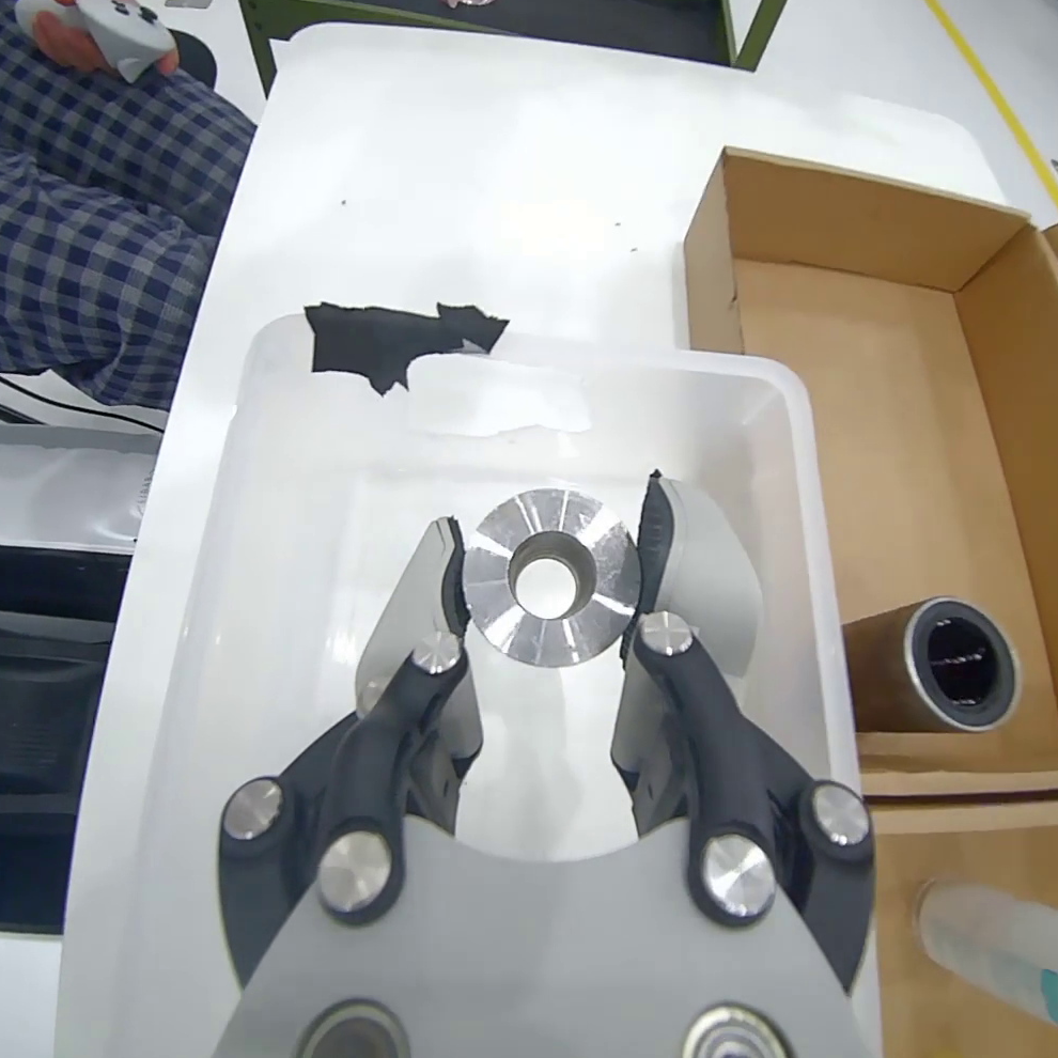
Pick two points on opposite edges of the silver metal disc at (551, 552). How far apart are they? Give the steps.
Physical size ≈ 4.0 cm
Opposite edges: (551, 487), (551, 667)
Size in pixels = 667 − 487 = 180 px
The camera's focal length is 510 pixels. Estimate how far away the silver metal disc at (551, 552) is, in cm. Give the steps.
Distance from the camera = focal length × physical size / size in pixels = 510 × 4.0 / 180 = 11.3 cm
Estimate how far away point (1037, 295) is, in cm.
28.9
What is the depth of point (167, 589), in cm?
22.9
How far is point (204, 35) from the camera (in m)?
1.181
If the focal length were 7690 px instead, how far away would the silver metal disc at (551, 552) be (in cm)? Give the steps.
Distance from the camera = focal length × physical size / size in pixels = 7690 × 4.0 / 180 = 170.9 cm
